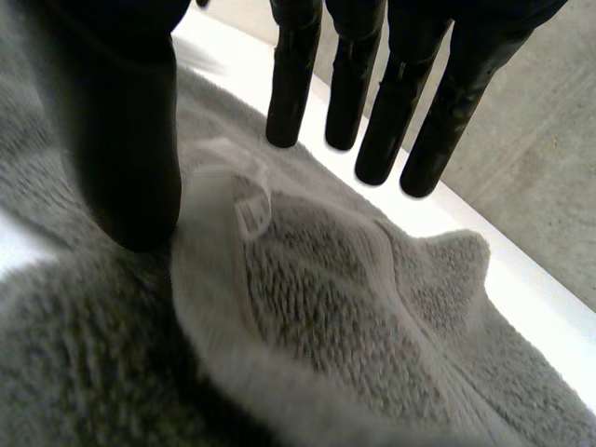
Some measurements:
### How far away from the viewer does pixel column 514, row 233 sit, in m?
0.572

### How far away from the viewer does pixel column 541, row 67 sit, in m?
0.543

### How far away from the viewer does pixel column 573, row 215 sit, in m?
0.522

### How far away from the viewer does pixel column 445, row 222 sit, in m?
0.476

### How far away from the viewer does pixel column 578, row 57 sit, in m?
0.513

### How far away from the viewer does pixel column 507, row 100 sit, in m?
0.573

